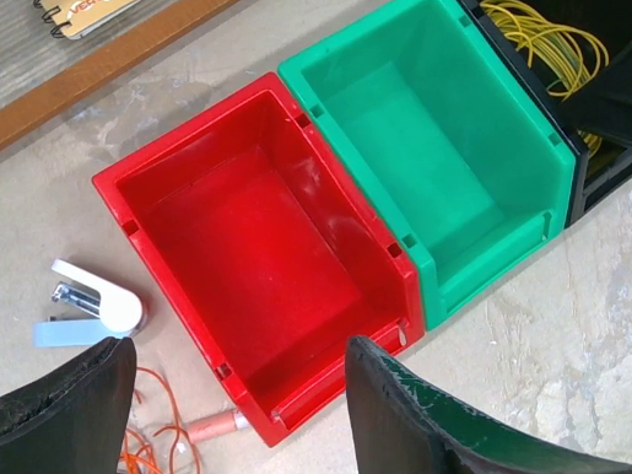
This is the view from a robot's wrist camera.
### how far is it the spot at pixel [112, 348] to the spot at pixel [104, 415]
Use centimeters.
about 1.6 cm

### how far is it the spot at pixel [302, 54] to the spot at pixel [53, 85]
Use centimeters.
about 16.5 cm

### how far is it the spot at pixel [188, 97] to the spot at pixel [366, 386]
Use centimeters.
about 30.2 cm

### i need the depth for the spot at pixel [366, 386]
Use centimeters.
about 12.1 cm

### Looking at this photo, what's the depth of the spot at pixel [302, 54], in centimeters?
about 30.7 cm

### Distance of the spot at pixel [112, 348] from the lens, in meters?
about 0.122 m

